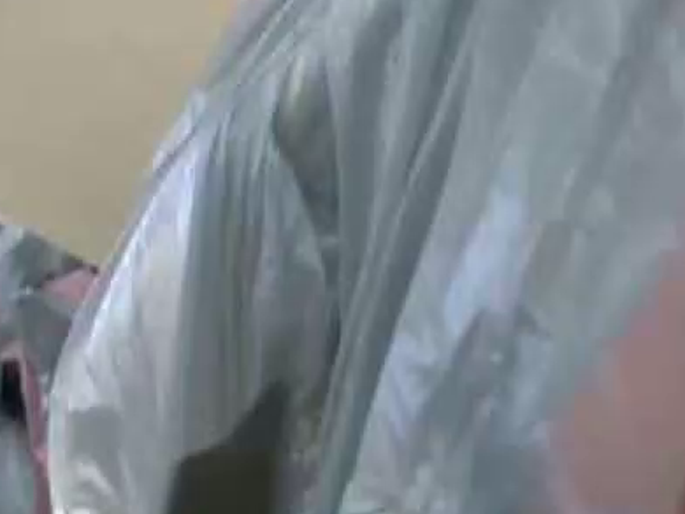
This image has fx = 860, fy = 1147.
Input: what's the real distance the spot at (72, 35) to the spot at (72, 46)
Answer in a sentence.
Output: The straight-line distance between the spot at (72, 35) and the spot at (72, 46) is 0.4 cm.
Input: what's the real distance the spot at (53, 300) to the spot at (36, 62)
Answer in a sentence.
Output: The straight-line distance between the spot at (53, 300) and the spot at (36, 62) is 42.4 cm.
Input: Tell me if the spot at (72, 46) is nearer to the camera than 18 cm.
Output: nope
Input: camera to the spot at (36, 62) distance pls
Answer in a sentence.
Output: The photo places the spot at (36, 62) at a depth of 39.5 cm.
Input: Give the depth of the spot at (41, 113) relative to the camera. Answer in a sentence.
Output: As far as I can tell, the spot at (41, 113) is 41.5 cm from the camera.
